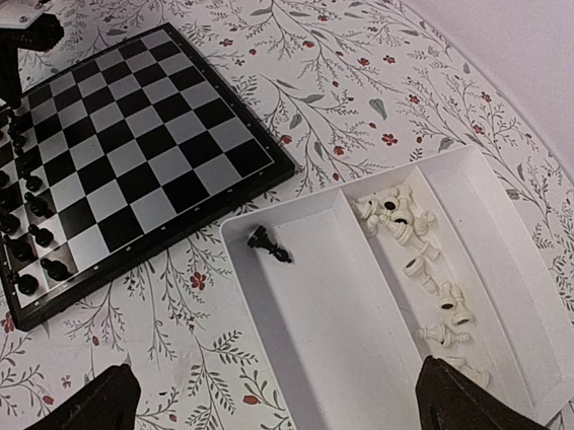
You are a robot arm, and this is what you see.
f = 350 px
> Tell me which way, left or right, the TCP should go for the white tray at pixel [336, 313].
With the gripper as reference, the white tray at pixel [336, 313] sits to the right.
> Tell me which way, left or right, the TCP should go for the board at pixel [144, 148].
With the gripper as reference, the board at pixel [144, 148] sits to the left.
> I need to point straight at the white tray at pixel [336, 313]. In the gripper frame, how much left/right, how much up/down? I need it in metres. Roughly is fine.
The sideways and vertical offset from the gripper's axis to the white tray at pixel [336, 313] is 0.05 m right and 0.10 m down.
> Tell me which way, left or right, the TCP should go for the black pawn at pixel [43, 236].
With the gripper as reference, the black pawn at pixel [43, 236] sits to the left.
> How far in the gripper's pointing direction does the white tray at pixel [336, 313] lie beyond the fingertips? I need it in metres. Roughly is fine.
The approach-axis offset between the TCP and the white tray at pixel [336, 313] is 0.14 m.
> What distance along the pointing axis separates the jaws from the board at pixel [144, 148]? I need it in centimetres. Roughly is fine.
The approach-axis offset between the TCP and the board at pixel [144, 148] is 24 cm.
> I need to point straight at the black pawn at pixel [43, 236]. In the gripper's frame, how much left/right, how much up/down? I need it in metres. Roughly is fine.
In the gripper frame, pointing the fingers straight at the black pawn at pixel [43, 236] calls for a shift of 0.20 m left and 0.04 m down.
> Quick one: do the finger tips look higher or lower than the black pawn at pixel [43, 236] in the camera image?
In the camera image, the finger tips appear lower than the black pawn at pixel [43, 236].
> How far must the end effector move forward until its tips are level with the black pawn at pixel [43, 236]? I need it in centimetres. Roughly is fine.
Measured along the approach axis, the fingertips are short of the black pawn at pixel [43, 236] by 16 cm.
